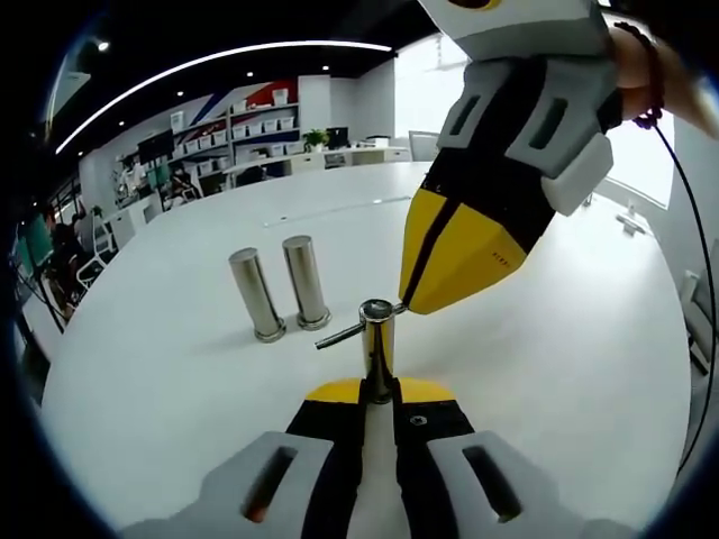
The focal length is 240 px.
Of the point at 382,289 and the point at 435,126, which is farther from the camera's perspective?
the point at 435,126

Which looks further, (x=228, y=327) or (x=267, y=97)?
(x=267, y=97)

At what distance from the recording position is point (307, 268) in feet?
0.481

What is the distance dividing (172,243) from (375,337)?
0.481m

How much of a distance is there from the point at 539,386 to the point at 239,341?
21.2 cm

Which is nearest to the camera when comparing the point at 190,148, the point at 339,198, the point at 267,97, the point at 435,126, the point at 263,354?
the point at 263,354

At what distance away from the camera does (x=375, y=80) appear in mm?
3833

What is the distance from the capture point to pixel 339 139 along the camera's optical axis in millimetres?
3261

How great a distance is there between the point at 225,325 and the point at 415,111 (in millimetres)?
4218

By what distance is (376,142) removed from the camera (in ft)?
11.336

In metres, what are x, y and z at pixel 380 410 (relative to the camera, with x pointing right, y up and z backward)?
(0.003, -0.075, -0.115)

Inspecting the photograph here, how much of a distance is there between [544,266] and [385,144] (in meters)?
3.927

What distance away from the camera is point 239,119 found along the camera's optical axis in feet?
11.915

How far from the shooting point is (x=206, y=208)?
0.559 meters

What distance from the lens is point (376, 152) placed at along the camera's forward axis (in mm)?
3142

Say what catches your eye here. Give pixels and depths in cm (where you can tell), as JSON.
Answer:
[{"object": "upright metal pin", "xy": [379, 338], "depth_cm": 9.3}, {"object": "thin cotter pin", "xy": [338, 335]}]

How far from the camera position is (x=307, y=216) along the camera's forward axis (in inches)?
15.43

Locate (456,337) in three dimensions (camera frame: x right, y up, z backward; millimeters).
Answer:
(58, -45, -157)
